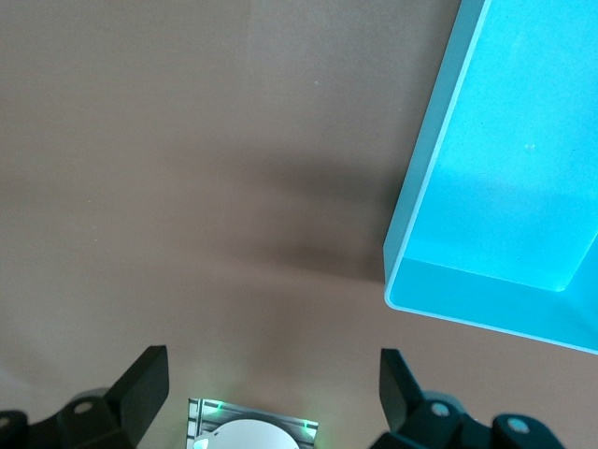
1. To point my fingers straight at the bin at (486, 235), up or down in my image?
The gripper, to aim squarely at the bin at (486, 235), must move in the image up.
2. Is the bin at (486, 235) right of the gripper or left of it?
In the photo, the bin at (486, 235) is found to the right of the gripper.
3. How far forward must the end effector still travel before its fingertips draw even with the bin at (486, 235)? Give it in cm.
In the gripper's forward direction, the gap from the tips to the bin at (486, 235) measures 24.2 cm.
